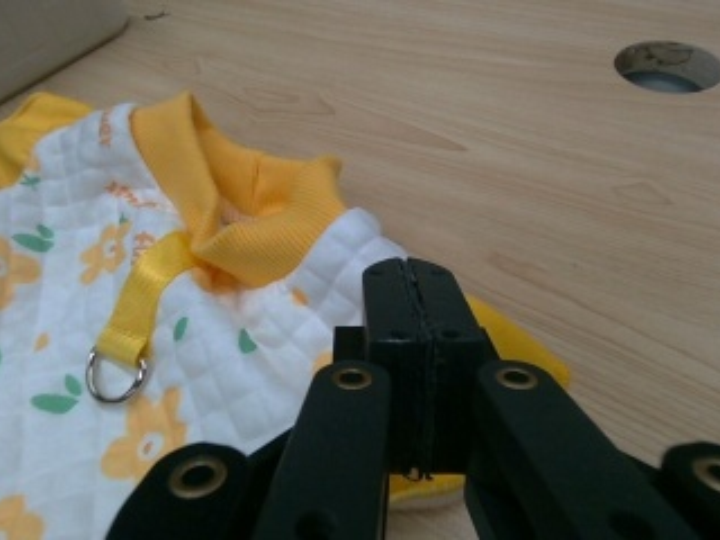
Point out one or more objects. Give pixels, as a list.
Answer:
- collar (246,212)
- metal D-ring (115,376)

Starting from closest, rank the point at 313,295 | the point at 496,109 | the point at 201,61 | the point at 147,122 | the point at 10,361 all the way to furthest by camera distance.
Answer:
the point at 313,295, the point at 10,361, the point at 147,122, the point at 496,109, the point at 201,61

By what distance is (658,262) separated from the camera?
0.167m

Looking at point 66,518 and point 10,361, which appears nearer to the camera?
point 66,518

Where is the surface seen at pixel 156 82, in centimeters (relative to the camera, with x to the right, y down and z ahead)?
(-12.0, -11.0, 28.6)

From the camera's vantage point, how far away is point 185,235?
0.167 metres

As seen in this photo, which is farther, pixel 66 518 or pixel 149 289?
pixel 149 289

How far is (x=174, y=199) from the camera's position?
177 millimetres

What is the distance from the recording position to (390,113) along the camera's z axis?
0.240m

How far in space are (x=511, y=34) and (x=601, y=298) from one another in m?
0.183

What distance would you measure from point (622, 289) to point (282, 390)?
4.63 inches

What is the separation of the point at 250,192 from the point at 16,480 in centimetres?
11.0

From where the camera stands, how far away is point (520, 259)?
17.4 centimetres

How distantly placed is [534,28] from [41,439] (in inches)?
11.85

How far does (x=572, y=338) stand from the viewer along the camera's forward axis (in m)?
0.152

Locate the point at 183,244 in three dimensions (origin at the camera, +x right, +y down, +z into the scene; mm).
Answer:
(-59, -9, 163)

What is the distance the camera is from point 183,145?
0.566 ft

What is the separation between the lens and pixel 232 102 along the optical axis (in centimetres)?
26.1
